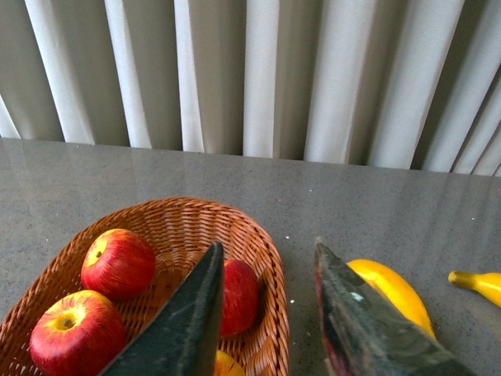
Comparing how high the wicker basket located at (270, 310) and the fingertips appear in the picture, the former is lower.
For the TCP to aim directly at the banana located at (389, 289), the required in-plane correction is 15.9 centimeters to the right and 21.0 centimeters down.
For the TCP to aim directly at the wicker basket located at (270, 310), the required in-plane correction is 2.1 centimeters to the right and 17.3 centimeters down.
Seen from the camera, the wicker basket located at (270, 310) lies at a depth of 28.9 centimeters.
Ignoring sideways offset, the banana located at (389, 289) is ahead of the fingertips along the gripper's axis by 17.2 centimeters.
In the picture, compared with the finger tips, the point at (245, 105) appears higher.
